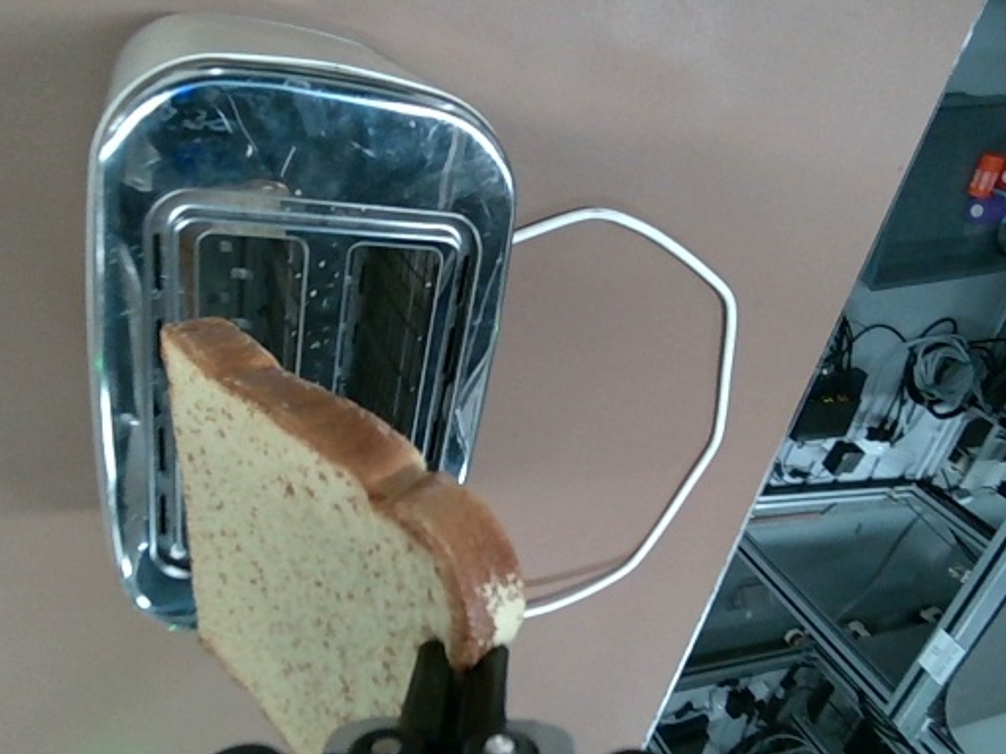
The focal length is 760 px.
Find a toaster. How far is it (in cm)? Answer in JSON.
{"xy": [286, 188], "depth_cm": 26.0}
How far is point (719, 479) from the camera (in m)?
0.71
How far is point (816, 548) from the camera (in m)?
2.22
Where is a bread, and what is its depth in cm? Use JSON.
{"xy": [343, 556], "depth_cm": 16.8}
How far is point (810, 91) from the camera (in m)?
0.53
